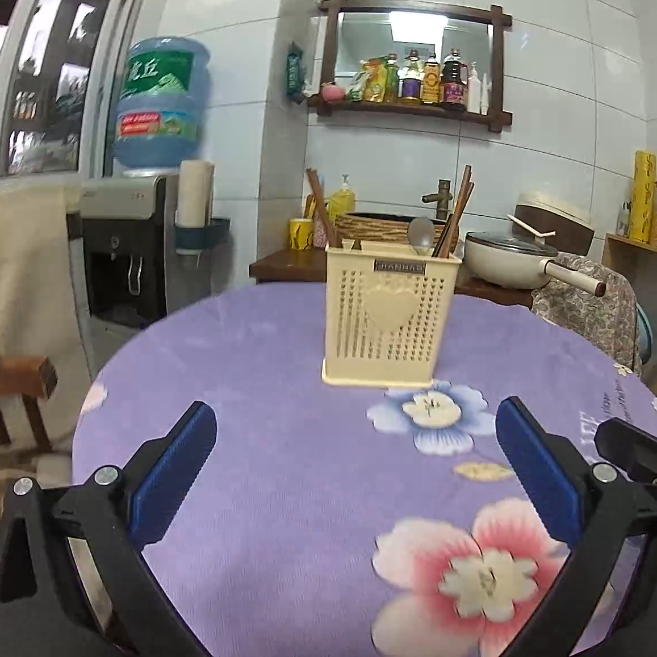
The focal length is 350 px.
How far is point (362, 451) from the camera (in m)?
0.29
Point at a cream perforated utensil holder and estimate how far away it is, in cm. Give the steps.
Pixel: (388, 296)
Opposite edges: (326, 312), (447, 316)
Size in pixels = sqrt((447 - 326)^2 + (316 - 312)^2) = 121 px
True size: about 13.1 cm
Distance from the camera = focal length * true size / size in pixels = 350 * 13.1 / 121 = 37.9 cm
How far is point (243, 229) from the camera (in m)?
0.99
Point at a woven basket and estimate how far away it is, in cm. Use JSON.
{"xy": [375, 227], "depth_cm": 90.7}
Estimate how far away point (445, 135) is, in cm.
118.8
